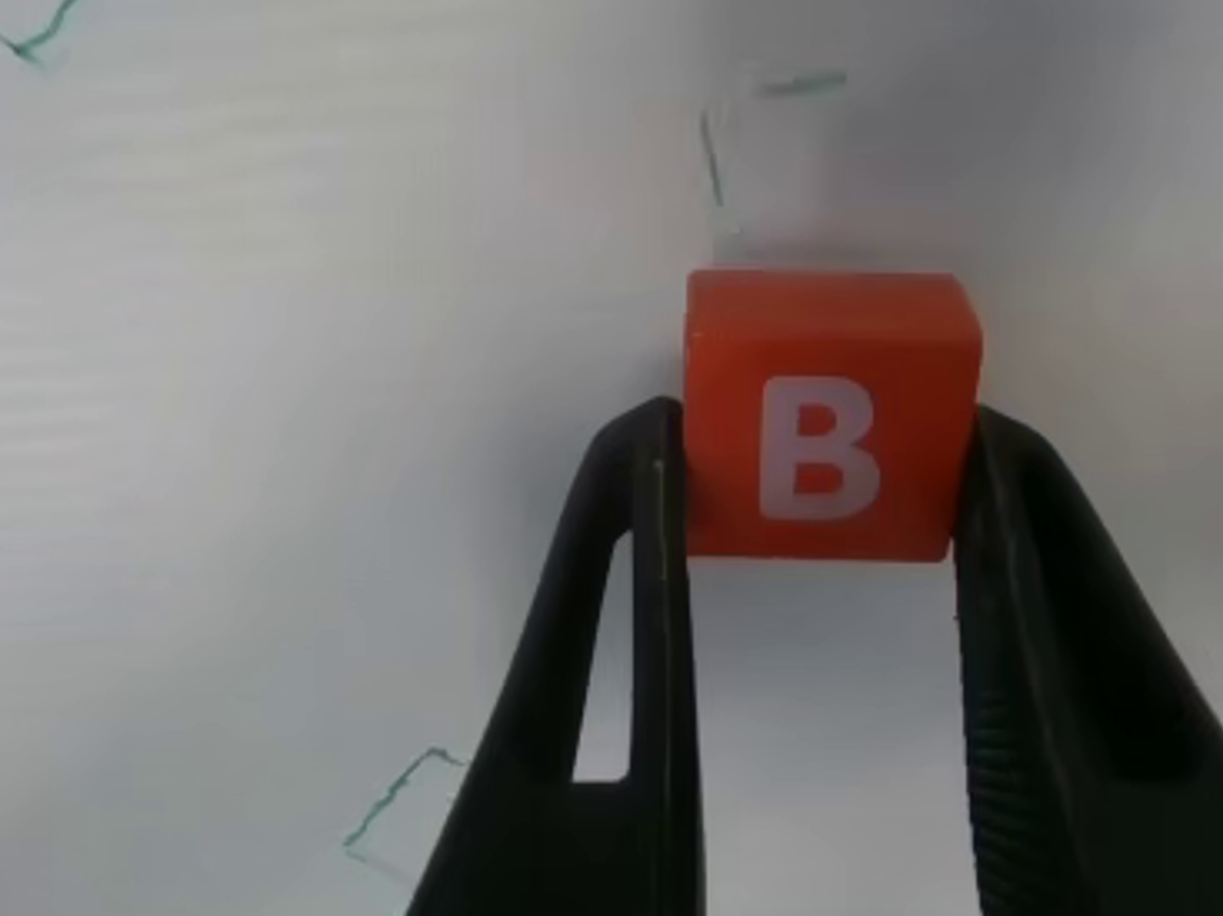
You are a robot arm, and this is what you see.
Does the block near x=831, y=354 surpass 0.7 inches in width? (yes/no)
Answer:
Yes
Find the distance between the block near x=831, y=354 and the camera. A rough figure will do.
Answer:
0.11 metres
